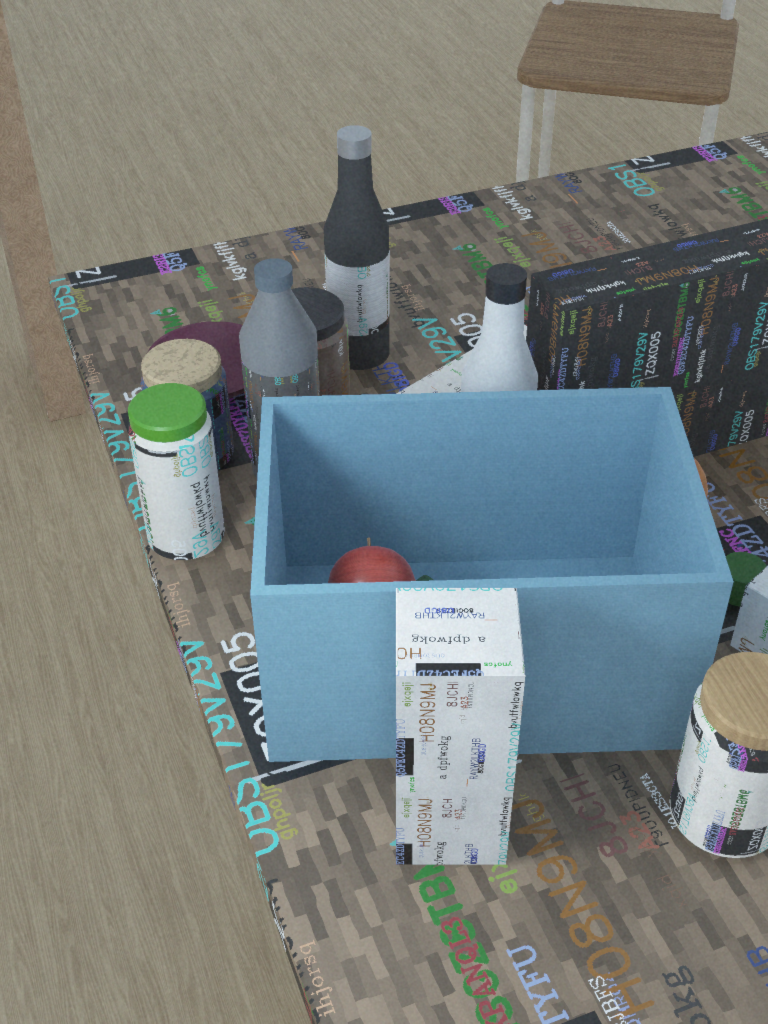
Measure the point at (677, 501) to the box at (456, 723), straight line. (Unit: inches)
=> 10.3 in
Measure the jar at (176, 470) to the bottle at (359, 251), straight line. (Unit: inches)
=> 11.8 in
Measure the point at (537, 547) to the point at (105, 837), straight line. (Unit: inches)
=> 42.3 in
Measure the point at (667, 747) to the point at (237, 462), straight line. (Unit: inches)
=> 18.1 in
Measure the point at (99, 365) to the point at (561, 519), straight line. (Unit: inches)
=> 19.8 in
